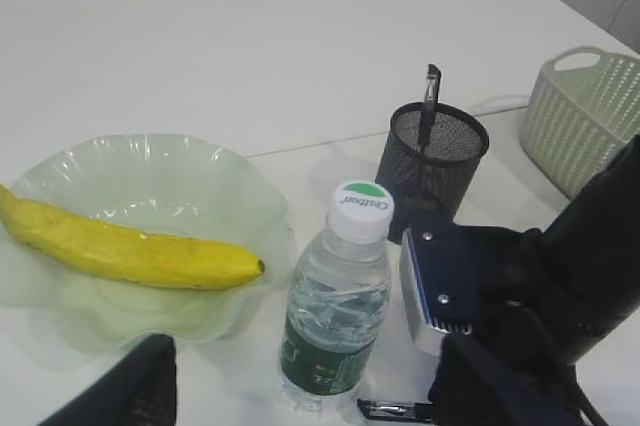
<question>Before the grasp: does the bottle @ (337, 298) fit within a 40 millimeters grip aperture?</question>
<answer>No</answer>
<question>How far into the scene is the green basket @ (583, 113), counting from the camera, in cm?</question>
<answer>About 52.7 centimeters</answer>
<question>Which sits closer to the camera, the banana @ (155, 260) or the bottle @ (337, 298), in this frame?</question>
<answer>The bottle</answer>
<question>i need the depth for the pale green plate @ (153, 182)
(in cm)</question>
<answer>About 48.8 centimeters</answer>
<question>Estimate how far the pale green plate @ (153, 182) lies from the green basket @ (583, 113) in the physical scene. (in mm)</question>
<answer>About 410 millimeters</answer>
